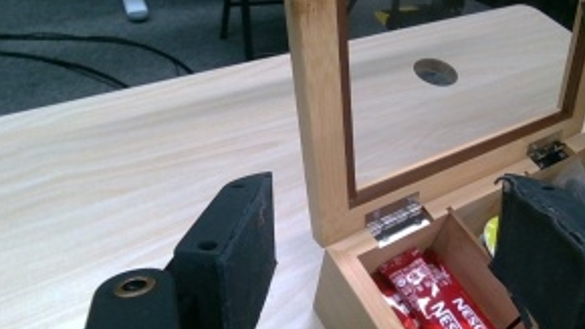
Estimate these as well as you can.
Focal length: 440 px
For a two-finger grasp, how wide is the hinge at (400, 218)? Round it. 0.02 m.
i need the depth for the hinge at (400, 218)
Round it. 0.25 m.
